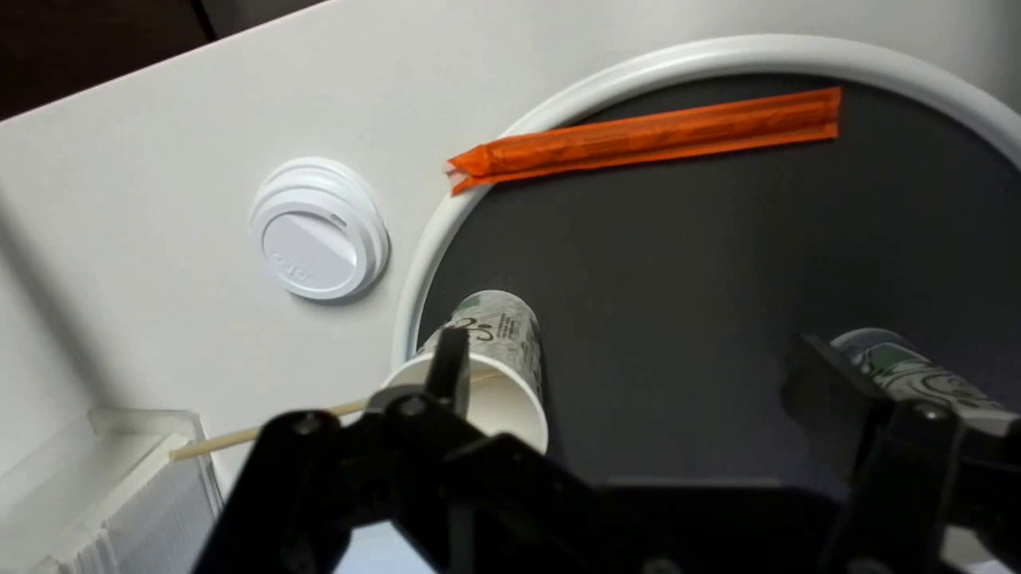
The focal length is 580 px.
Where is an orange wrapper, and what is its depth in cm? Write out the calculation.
Pixel: (792, 118)
Edge pixels: (445, 170), (837, 112)
Apparent size = √((837 - 445)² + (170 - 112)²) = 396 px
Physical size ≈ 21.6 cm
Distance = focal length × physical size / apparent size = 580 × 21.6 / 396 = 31.6 cm
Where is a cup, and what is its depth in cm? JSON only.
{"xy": [490, 313], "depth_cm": 33.3}
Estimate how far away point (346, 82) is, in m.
0.361
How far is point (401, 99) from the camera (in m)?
0.361
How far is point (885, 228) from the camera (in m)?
0.336
